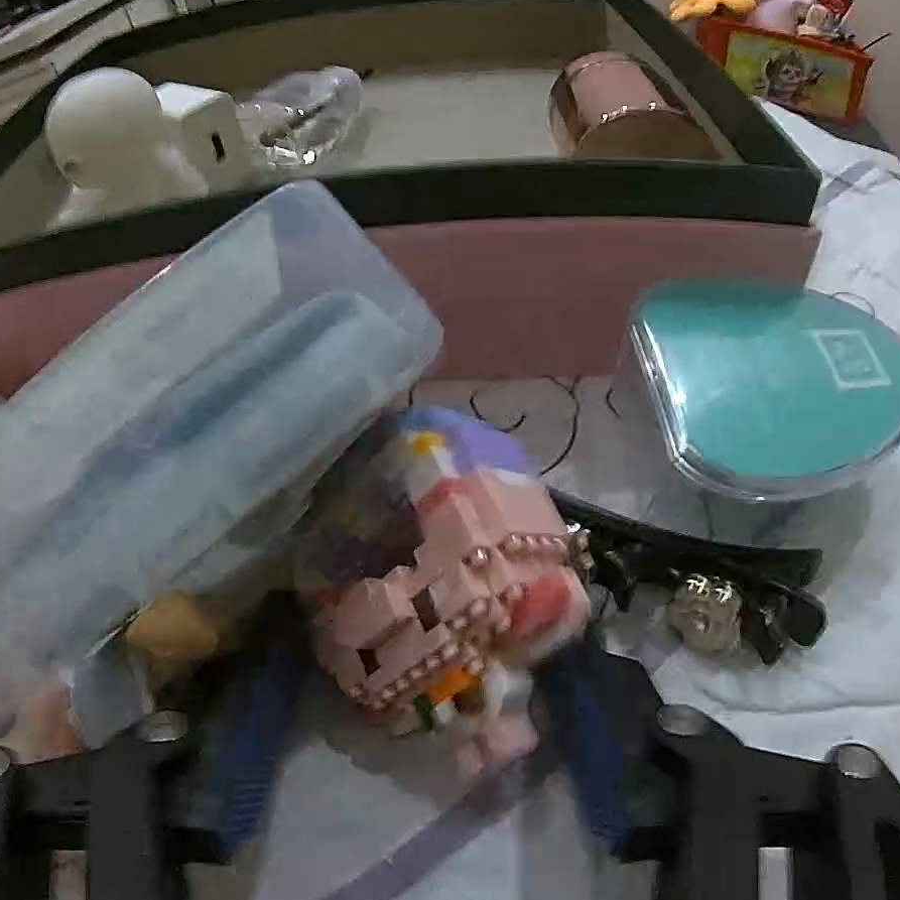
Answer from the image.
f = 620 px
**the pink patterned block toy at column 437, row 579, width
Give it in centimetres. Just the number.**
4.7

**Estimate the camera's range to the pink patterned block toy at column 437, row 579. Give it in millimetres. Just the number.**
90

